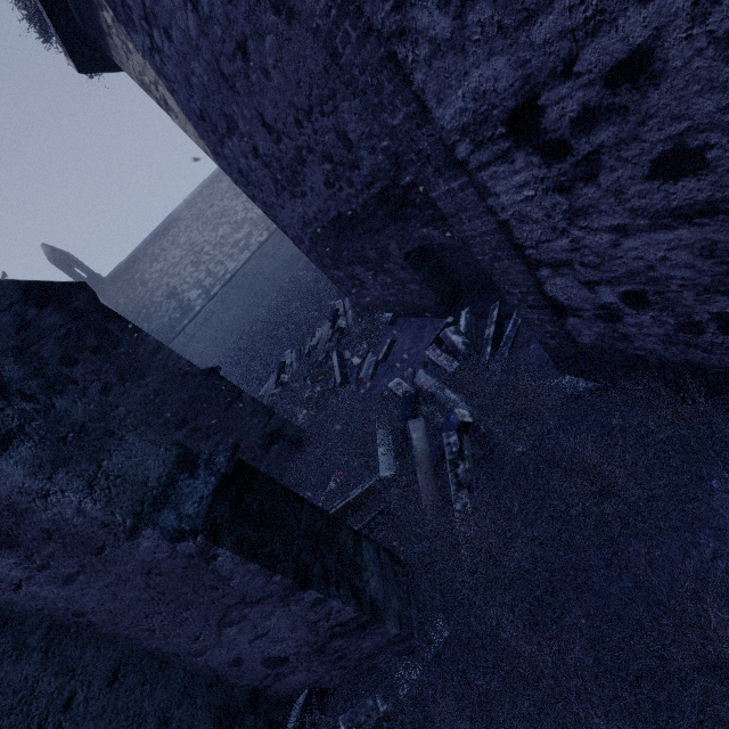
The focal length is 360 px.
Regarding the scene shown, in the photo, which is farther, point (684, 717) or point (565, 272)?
point (565, 272)

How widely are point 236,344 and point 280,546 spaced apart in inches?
705

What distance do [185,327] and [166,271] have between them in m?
5.30

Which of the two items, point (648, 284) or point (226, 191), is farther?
point (226, 191)

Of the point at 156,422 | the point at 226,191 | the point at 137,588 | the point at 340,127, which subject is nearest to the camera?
the point at 137,588

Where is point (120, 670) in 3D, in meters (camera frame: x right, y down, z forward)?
(-1.58, 1.98, 2.36)

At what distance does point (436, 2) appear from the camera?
1.61 meters

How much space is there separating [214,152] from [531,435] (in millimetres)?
7243

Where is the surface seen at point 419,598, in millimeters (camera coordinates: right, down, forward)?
(443, 1879, 2926)

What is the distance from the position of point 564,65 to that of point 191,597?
331 centimetres

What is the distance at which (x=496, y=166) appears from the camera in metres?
2.10

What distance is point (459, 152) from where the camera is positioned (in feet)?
7.18

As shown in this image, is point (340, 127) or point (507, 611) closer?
point (507, 611)

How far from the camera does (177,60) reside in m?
4.97

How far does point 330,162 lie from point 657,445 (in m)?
4.44

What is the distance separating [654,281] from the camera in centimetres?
202

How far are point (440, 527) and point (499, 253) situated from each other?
7.52 ft

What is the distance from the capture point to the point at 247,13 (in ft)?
11.2

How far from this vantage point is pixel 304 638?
100 inches

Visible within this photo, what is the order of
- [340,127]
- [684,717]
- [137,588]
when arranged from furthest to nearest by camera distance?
[340,127] > [137,588] > [684,717]

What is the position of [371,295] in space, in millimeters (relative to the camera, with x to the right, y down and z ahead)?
(154, -1434, 7586)

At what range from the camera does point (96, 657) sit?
230 cm

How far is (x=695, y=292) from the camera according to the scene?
1.90 metres
